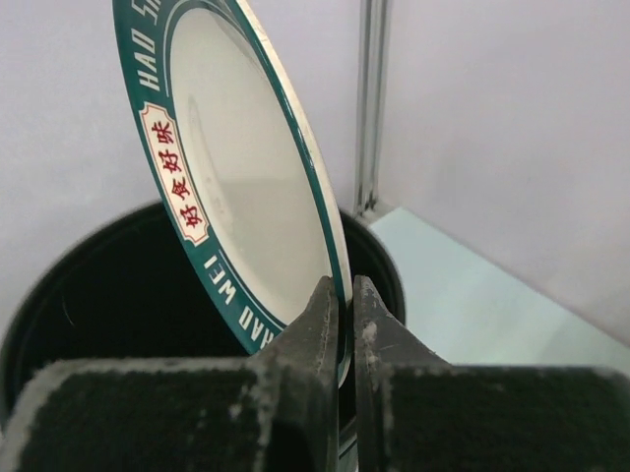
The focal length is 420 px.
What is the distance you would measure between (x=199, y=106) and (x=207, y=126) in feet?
0.03

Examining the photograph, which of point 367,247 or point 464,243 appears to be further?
point 464,243

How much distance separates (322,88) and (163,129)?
0.41 m

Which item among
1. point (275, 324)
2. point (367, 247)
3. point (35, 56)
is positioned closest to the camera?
point (275, 324)

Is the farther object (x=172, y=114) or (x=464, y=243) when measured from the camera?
(x=464, y=243)

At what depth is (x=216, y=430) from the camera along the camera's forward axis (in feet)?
0.10

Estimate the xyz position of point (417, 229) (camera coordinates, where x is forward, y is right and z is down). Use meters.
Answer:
(0.703, 0.174, -0.011)

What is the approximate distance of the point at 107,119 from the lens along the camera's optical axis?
1.454ft

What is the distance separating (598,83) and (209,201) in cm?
41.9

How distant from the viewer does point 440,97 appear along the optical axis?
57.7 cm

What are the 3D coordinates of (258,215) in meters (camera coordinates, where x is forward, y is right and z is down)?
(0.214, -0.028, -0.010)

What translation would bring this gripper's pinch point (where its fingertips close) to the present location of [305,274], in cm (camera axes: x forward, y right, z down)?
(4.8, -1.6, 0.0)

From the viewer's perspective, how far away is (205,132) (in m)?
0.22

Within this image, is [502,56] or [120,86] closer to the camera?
[120,86]

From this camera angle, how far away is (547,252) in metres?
0.56

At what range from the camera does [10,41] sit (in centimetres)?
36.3

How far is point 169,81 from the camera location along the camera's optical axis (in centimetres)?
22.0

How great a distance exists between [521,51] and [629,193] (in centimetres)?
20.0

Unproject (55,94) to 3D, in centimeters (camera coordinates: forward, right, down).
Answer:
(40.3, -23.6, -12.9)

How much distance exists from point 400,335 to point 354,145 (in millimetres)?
651

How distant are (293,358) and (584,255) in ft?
1.83

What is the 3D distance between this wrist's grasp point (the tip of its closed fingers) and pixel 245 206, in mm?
91

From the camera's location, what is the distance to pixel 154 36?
0.662ft

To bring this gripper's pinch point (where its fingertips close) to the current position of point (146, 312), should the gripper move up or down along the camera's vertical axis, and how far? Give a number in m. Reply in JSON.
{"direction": "down", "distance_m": 0.045}

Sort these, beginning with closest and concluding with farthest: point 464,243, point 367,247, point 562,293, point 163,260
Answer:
point 367,247, point 163,260, point 562,293, point 464,243

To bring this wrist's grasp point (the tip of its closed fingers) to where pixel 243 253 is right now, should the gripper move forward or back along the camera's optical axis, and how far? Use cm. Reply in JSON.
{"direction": "forward", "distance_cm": 8.5}

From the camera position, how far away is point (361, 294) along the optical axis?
4.74 inches
